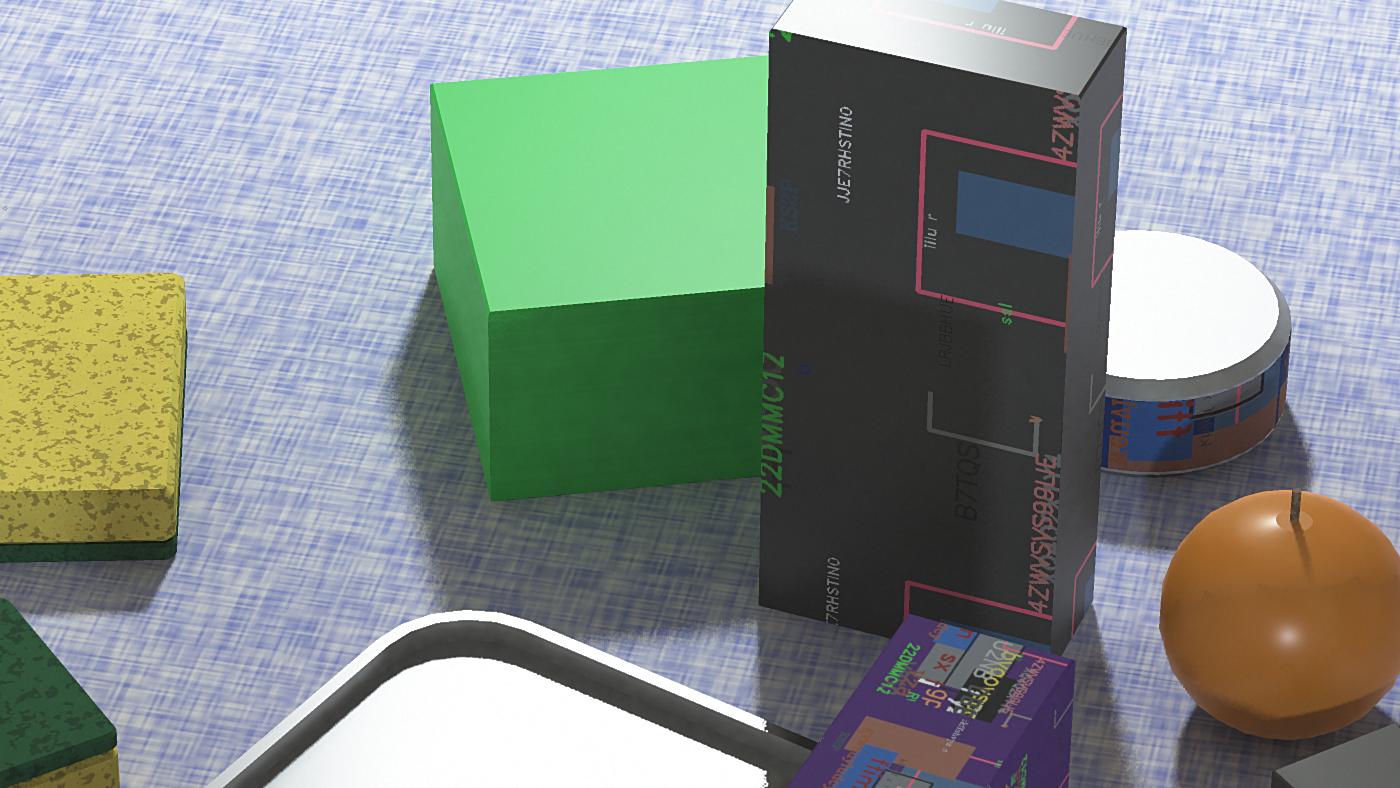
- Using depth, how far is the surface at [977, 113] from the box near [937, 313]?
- Approx. 0.07 m
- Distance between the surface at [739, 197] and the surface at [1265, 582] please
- Approx. 0.22 m
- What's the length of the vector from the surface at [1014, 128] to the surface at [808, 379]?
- Approx. 0.11 m
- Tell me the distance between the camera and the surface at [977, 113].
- Approx. 1.55 m
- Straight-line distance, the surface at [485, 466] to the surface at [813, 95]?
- Approx. 0.20 m
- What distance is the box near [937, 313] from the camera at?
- Approx. 1.59 m
